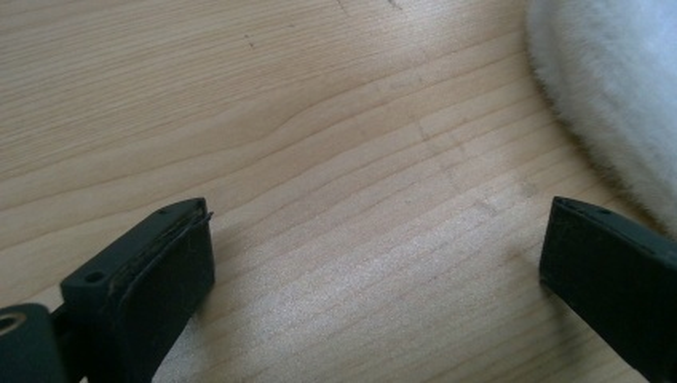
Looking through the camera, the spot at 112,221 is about 10.5 centimeters away.
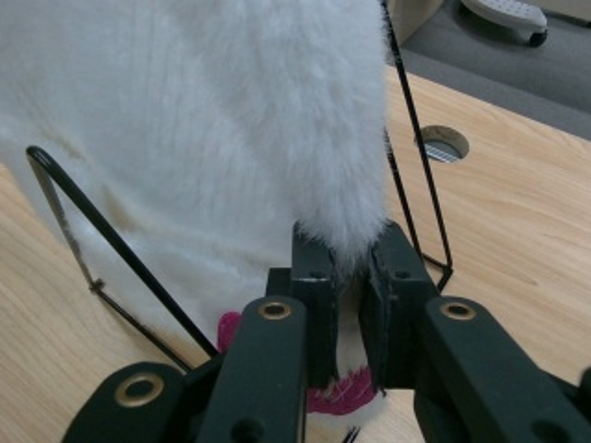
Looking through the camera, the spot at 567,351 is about 24.3 centimeters away.
